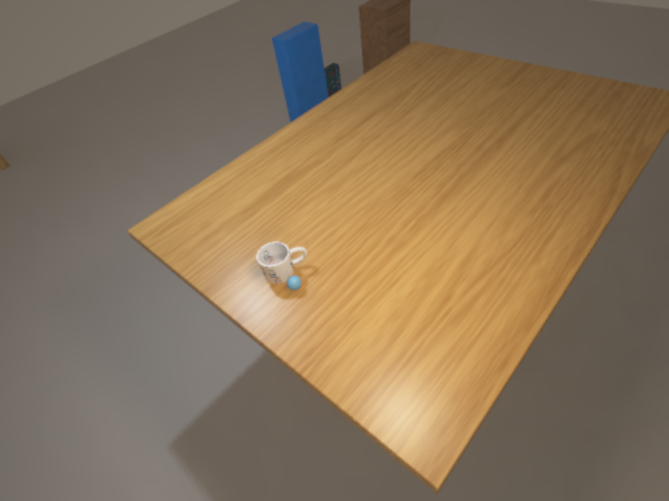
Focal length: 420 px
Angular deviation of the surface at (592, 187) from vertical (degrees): 90
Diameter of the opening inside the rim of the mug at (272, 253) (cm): 6.7
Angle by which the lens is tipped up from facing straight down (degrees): 43
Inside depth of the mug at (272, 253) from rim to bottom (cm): 5.4
